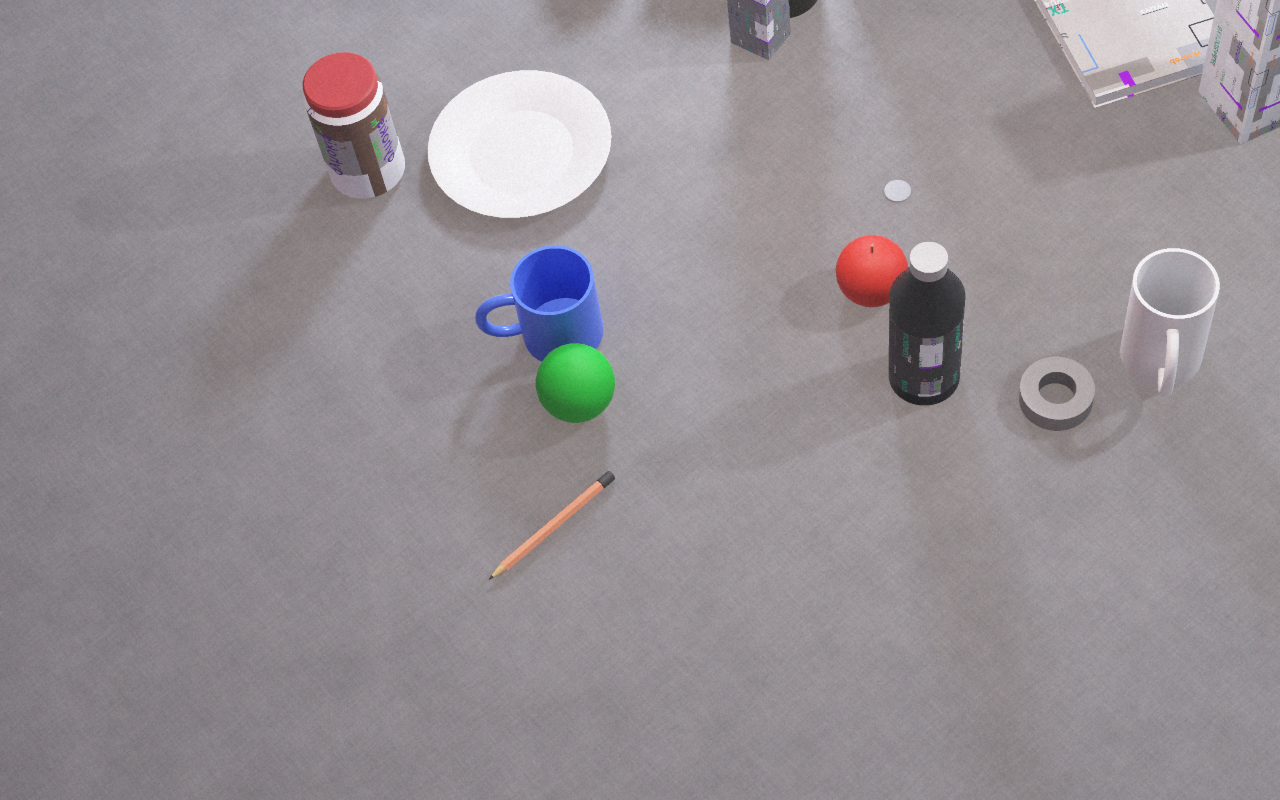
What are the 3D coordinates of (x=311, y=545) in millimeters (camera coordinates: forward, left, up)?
(1844, 279, -124)

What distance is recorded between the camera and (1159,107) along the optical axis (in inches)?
78.81

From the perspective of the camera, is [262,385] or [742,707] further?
[262,385]

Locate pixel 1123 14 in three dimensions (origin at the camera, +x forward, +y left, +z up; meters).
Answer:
(2.041, -0.455, 0.363)

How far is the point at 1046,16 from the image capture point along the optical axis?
2.065m

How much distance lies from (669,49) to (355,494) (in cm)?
54.8

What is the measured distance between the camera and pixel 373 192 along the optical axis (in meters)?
2.017

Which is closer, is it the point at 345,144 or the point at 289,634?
the point at 289,634

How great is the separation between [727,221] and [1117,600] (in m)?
0.501

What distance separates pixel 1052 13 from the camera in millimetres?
2050

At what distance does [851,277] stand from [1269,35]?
1.340 feet

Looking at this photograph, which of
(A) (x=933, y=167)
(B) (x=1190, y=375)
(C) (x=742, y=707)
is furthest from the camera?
(A) (x=933, y=167)

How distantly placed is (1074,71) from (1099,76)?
0.032 meters

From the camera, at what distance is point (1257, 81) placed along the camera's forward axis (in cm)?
189.6

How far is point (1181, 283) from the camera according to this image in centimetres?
182.6

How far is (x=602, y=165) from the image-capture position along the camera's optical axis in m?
2.003

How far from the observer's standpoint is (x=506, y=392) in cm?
190.6
